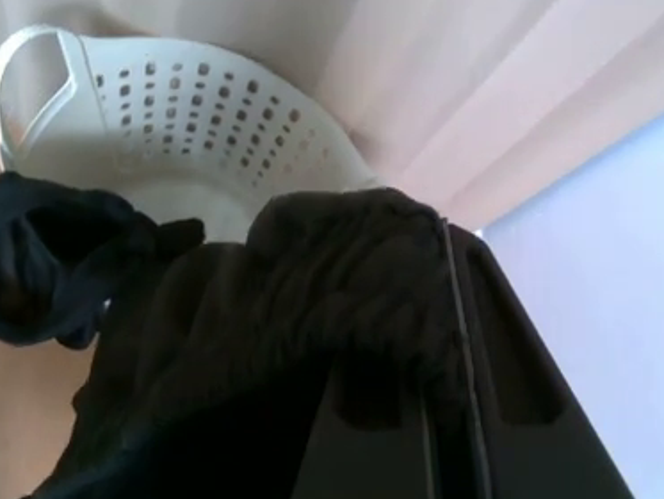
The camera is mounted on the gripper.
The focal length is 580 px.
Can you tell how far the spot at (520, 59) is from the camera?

0.636m.

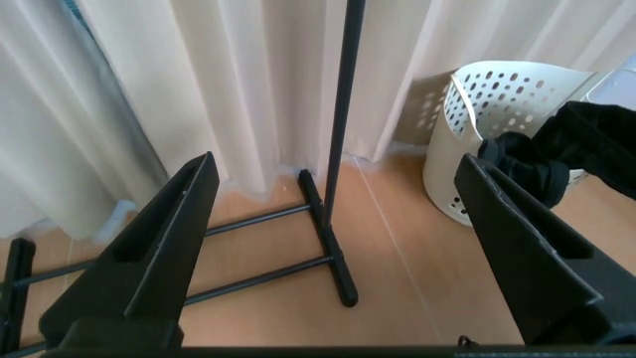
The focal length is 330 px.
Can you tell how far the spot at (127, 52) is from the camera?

0.511m.

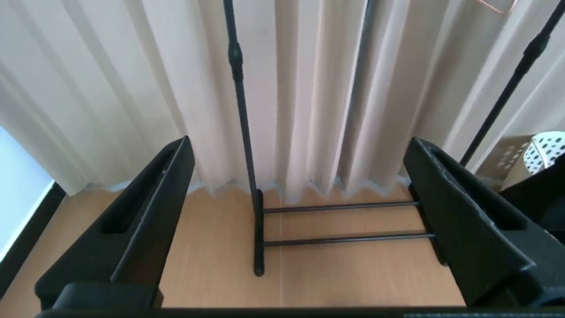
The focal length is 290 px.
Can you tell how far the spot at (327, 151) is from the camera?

1.174m.

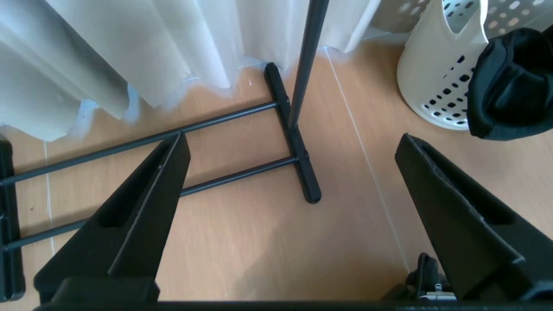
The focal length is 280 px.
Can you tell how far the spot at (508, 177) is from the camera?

0.740m.

